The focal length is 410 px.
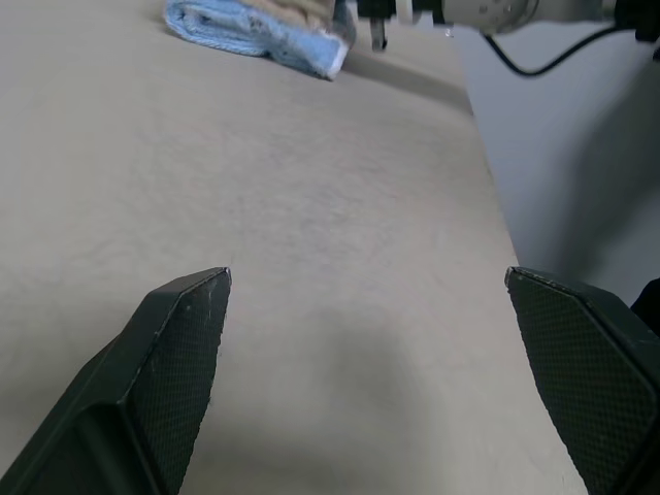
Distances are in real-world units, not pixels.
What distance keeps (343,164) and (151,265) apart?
0.129 m

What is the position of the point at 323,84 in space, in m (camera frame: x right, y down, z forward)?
(-0.006, -0.137, 0.336)

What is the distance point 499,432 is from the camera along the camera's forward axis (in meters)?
0.131

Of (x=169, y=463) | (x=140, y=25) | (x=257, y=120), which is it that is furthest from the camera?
(x=140, y=25)

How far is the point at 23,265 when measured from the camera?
0.141 metres

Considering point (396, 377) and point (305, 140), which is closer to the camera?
point (396, 377)

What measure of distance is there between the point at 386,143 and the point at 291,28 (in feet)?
0.474

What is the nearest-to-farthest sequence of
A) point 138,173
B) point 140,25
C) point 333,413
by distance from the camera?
point 333,413 → point 138,173 → point 140,25

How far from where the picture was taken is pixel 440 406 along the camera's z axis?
133mm

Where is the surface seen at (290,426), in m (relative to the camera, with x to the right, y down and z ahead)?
(-0.011, 0.050, 0.113)

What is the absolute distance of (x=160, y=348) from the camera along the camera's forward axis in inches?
2.55

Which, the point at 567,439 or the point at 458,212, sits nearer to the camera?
the point at 567,439

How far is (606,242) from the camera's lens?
88.7 cm

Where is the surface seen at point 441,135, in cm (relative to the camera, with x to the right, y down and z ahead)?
(8.4, -8.6, 30.7)

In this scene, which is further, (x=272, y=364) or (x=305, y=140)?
(x=305, y=140)

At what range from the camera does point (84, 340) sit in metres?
0.124

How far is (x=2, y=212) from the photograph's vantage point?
158mm

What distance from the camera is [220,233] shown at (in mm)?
174

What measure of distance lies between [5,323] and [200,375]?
8.6 centimetres

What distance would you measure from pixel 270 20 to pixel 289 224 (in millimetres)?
235

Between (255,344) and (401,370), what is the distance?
0.050 metres

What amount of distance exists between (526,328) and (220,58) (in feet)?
1.085

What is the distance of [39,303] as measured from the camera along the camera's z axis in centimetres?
13.1
